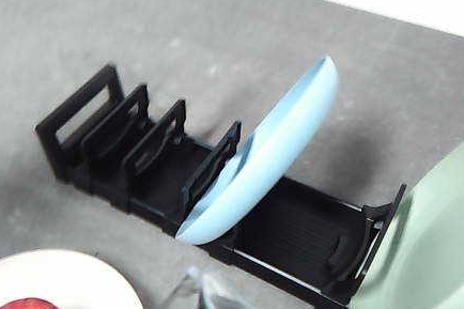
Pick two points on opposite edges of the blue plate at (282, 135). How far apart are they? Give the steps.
True span ≈ 16.8 cm
Edges: (192, 243), (336, 71)
Span in the image = √((336 − 192)² + (243 − 71)²) = 224 px
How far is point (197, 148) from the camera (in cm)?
54.0
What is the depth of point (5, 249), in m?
0.481
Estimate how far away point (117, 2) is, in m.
0.742
